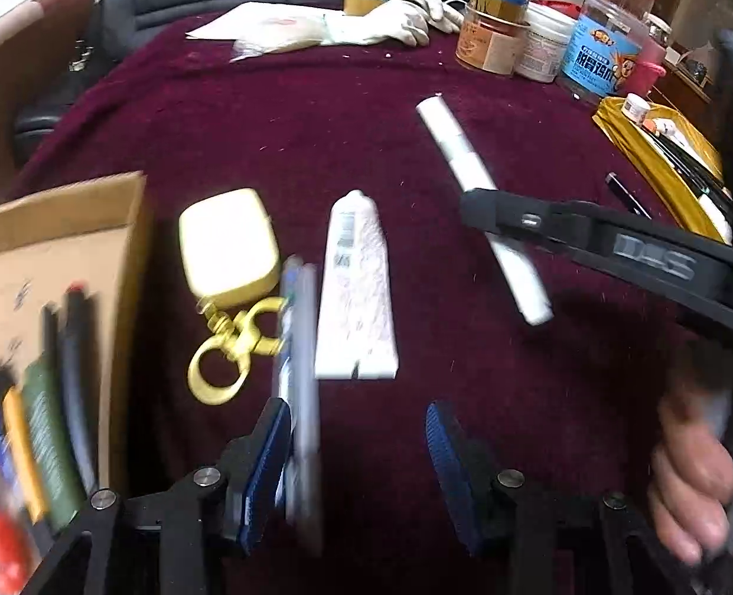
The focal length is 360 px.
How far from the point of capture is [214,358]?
0.533 ft

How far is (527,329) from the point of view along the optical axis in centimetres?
19.3

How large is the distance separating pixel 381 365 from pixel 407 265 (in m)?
0.063

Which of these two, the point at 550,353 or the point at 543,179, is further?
the point at 543,179

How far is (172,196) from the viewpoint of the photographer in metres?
0.217

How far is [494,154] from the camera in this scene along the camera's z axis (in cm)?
27.9

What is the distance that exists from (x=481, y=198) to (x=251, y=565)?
18.6 centimetres

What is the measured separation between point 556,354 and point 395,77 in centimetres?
31.7

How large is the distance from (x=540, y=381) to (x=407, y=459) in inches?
3.35

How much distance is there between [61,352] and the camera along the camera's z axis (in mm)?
133

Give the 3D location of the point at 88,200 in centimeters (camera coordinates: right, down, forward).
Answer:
(-17.1, -6.3, 17.1)

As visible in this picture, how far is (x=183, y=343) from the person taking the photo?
0.164 meters

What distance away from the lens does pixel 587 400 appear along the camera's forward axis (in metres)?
0.174

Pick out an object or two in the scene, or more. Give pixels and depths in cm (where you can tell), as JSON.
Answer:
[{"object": "cardboard box", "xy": [39, 235]}, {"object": "bag", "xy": [277, 32], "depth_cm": 35.9}, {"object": "cream case", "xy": [228, 241], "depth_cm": 18.0}, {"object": "white tube", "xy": [358, 294], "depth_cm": 18.5}, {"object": "yellow tray", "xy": [665, 153]}, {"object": "gold key ring", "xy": [225, 355]}]

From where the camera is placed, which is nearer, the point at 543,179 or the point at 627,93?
the point at 543,179

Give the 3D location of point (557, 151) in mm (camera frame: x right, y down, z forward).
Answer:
(189, -145, 303)

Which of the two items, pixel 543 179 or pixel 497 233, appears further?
pixel 543 179

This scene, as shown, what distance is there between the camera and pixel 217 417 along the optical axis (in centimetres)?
14.8
